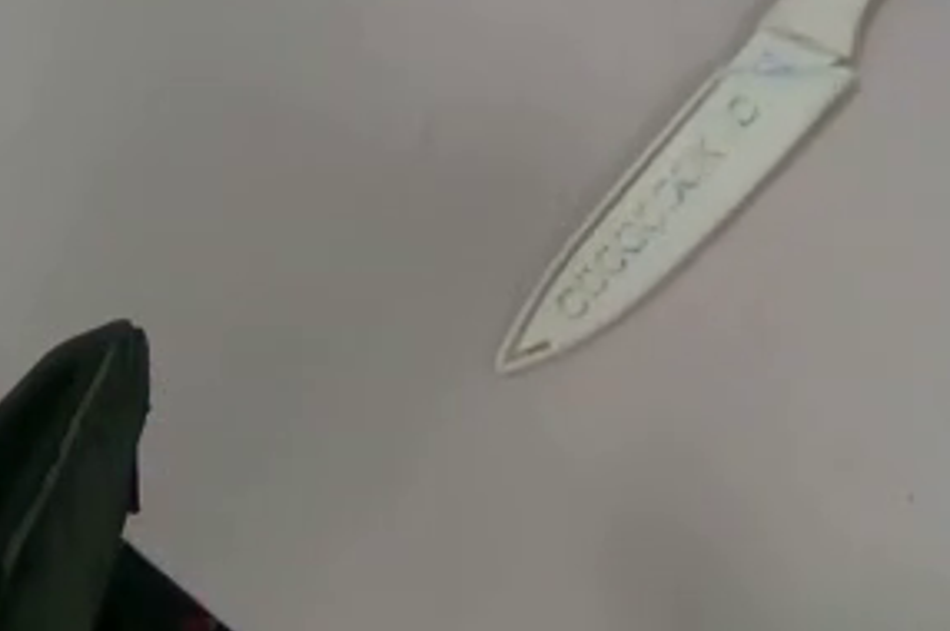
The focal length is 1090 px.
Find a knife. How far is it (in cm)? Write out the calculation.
Position in the image: (755, 107)
Edge pixels: (740, 47), (826, 120)
Span in the image = √((826 - 740)² + (120 - 47)²) = 113 px
True span ≈ 3.1 cm
Depth = focal length · true span / span in the image = 1090 · 3.1 / 113 = 29.9 cm
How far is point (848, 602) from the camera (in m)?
0.272
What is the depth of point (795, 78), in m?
0.294
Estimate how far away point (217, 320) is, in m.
0.302
